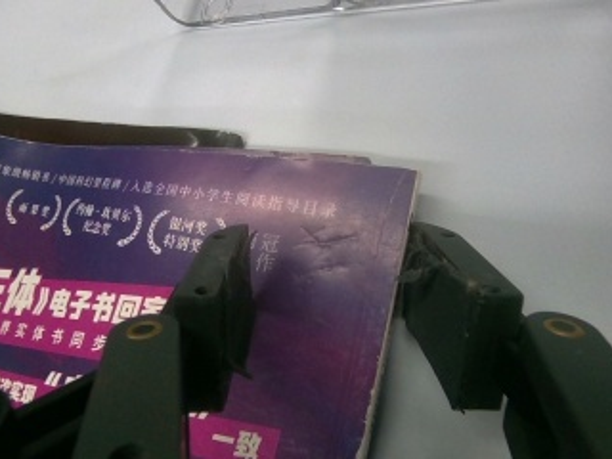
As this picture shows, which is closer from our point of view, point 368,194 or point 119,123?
point 368,194

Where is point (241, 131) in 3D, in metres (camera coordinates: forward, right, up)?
(0.148, -0.023, 0.035)

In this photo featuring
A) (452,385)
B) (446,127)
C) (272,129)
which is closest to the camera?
(452,385)

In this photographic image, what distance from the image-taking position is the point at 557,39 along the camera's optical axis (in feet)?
0.366

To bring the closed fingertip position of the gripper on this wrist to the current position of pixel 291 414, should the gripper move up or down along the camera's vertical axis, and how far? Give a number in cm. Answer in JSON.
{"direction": "down", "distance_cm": 3.8}

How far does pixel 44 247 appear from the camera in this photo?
146mm

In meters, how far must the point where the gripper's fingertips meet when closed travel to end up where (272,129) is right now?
0.053

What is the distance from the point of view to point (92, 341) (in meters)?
0.112

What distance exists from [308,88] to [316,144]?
22 mm

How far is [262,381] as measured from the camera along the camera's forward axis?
98 mm

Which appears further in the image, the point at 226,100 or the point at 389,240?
the point at 226,100

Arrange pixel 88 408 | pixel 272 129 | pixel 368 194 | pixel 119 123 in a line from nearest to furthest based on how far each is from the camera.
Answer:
pixel 88 408 → pixel 368 194 → pixel 272 129 → pixel 119 123

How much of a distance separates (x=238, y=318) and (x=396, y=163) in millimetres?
65

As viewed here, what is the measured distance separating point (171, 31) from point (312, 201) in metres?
0.125

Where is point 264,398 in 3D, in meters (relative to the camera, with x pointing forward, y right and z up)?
(0.103, -0.010, -0.042)

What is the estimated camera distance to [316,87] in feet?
0.460

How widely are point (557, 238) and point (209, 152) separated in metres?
0.100

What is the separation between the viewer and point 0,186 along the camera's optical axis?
16.4 centimetres

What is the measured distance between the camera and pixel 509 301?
6.7 centimetres

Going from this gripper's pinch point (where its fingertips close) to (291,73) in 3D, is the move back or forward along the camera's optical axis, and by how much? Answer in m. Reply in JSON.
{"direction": "forward", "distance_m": 0.034}

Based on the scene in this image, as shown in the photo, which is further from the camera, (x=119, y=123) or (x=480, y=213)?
(x=119, y=123)

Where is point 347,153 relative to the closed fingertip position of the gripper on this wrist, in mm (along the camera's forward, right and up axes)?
(14, 7, 30)

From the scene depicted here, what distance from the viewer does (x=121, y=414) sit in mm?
50

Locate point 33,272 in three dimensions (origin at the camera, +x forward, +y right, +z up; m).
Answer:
(0.144, -0.097, -0.015)

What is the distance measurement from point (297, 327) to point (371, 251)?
0.030 m

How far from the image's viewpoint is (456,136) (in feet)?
0.376

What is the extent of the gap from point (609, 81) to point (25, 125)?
245mm
